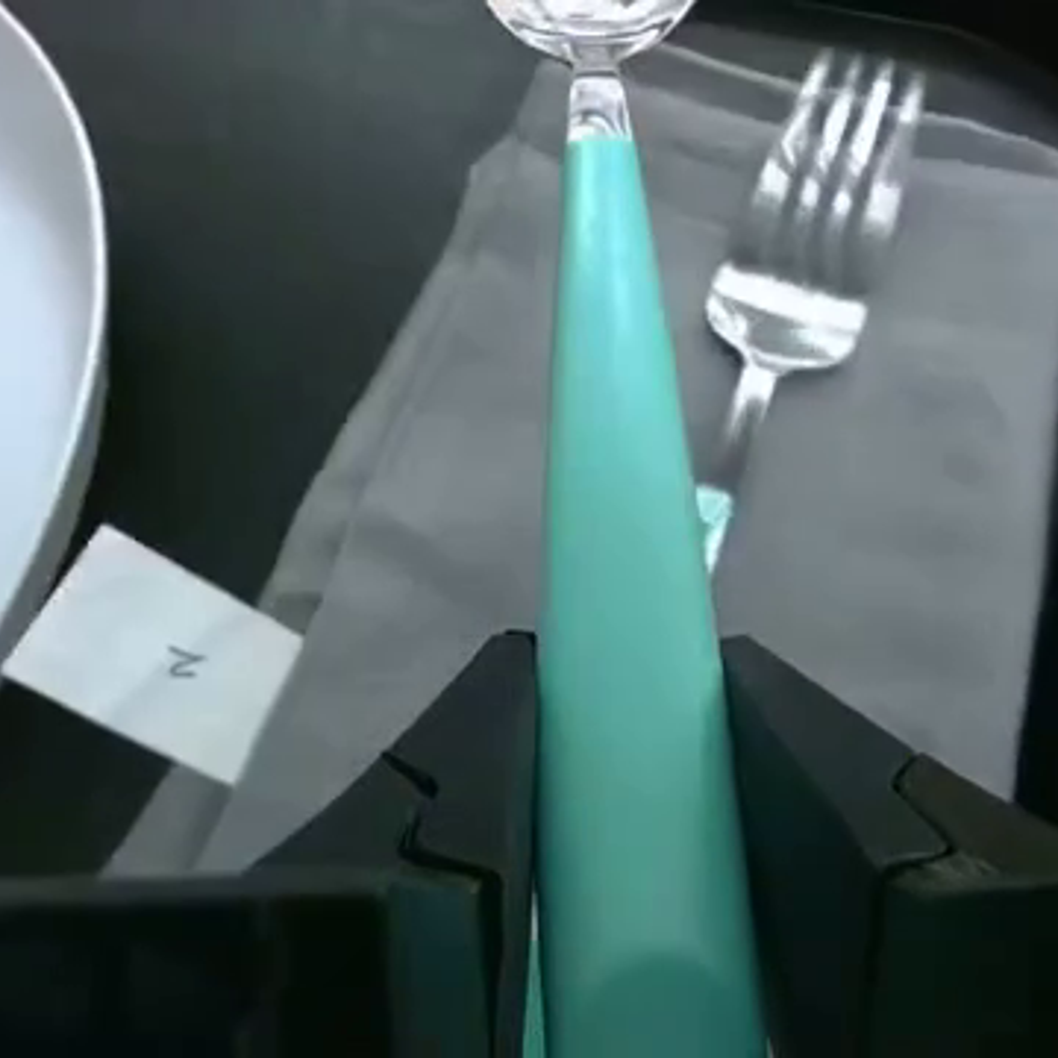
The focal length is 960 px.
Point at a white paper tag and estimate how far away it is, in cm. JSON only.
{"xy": [151, 650], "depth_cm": 14.9}
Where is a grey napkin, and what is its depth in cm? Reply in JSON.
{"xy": [883, 562], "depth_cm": 16.2}
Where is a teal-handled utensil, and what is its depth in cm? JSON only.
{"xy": [648, 936], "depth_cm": 7.7}
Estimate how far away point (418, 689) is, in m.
0.16
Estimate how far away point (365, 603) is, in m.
0.16
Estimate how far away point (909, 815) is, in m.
0.07
